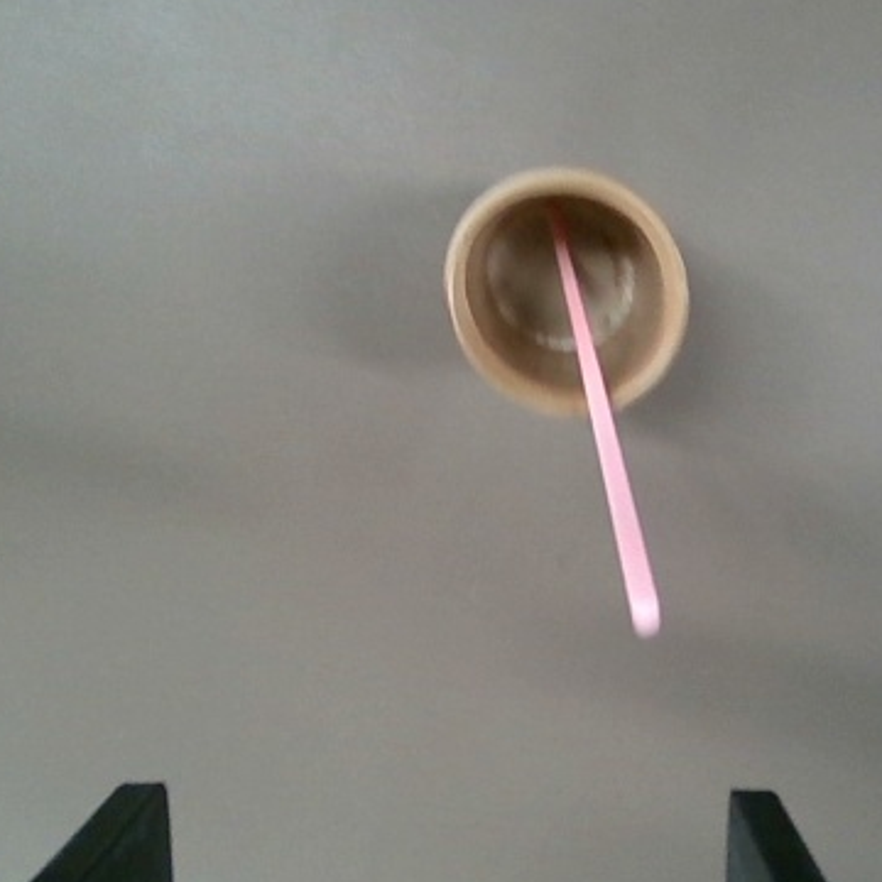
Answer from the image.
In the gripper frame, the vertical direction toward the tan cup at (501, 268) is up.
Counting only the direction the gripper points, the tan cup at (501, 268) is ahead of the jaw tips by 0.279 meters.
